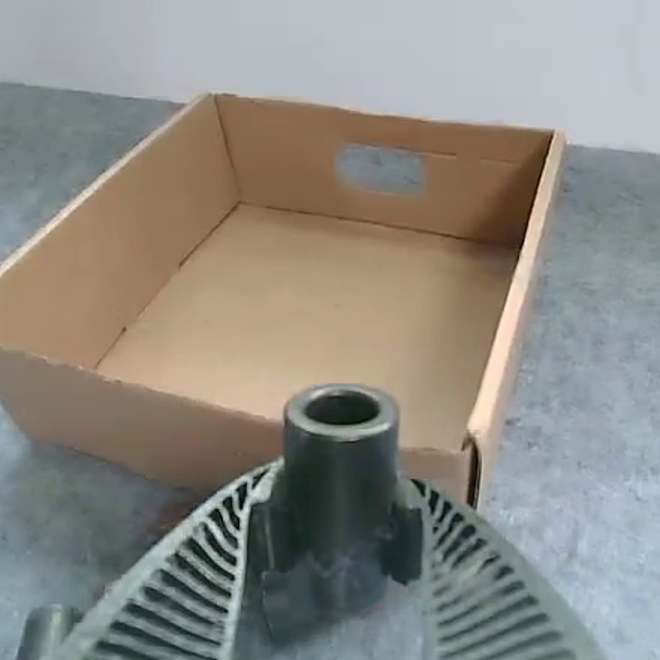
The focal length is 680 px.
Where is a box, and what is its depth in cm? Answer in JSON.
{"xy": [96, 262], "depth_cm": 28.9}
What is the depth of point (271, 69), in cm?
44.1
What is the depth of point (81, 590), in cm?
23.7
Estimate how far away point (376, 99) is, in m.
0.437
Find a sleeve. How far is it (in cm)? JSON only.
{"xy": [337, 451], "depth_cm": 10.3}
